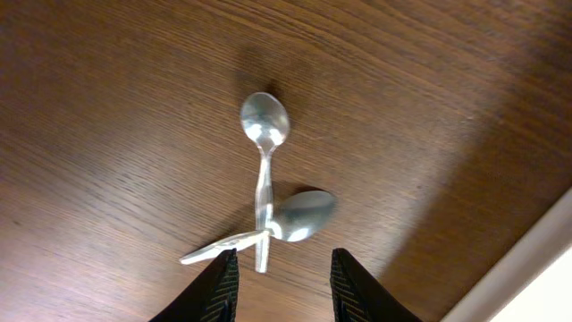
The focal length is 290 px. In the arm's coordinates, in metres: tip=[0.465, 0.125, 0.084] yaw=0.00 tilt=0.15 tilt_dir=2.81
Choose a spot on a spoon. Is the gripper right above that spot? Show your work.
Spoon: pixel (264, 121)
Where the gripper would land: (306, 158)
Gap right in the picture ≈ -0.023 m
Gap up in the picture ≈ 0.026 m
Picture right, in the arm's axes = (cos(yaw), sin(yaw)) = (cos(0.00), sin(0.00)) = (1.000, 0.000)
Picture up, in the arm's axes = (-sin(yaw), cos(yaw)) = (0.000, 1.000)
Move = gap right * picture right + gap up * picture up = -0.023 * (1.000, 0.000) + 0.026 * (0.000, 1.000) = (-0.023, 0.026) m
Target = tip + move = (0.465, 0.125) + (-0.023, 0.026) = (0.442, 0.151) m
Length of the move = sqrt((-0.023)^2 + 0.026^2) = 0.035 m
Lined up (within 0.02 m)? 0.035 >= 0.02, so no
